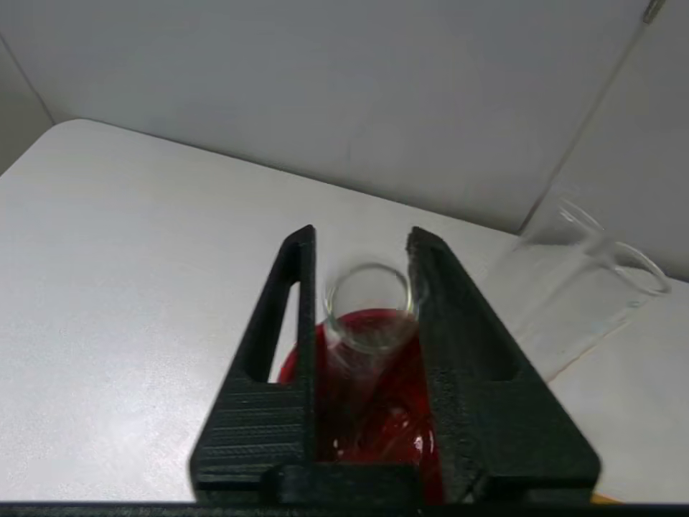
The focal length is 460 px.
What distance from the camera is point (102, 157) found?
14.81 inches

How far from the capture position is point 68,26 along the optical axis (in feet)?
1.025

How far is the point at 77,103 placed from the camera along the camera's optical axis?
38.1 cm

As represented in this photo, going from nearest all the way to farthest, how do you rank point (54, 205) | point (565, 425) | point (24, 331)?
1. point (565, 425)
2. point (24, 331)
3. point (54, 205)

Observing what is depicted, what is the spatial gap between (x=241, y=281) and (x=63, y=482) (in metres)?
0.151

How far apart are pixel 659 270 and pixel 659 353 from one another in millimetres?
69

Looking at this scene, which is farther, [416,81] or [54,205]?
[54,205]

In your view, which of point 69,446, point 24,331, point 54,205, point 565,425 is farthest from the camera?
point 54,205

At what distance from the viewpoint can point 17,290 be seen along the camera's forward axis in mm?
301

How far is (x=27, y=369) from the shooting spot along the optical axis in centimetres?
27.0

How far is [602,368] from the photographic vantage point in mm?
293

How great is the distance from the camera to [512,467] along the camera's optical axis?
6.7 cm

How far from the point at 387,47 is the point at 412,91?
0.103 ft

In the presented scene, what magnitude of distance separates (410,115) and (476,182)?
0.070m

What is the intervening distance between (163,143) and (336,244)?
180 mm

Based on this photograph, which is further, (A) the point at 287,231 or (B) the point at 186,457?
(A) the point at 287,231

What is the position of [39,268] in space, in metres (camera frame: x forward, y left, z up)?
(0.312, 0.214, -0.007)

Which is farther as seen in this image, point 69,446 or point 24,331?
point 24,331

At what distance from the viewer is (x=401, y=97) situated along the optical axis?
11.16 inches

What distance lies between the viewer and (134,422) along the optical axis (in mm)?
257

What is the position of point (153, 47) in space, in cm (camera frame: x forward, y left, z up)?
(30.5, 12.9, 14.3)

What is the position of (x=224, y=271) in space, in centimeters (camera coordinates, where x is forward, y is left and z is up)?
(32.0, 8.4, -0.9)

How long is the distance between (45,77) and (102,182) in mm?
100
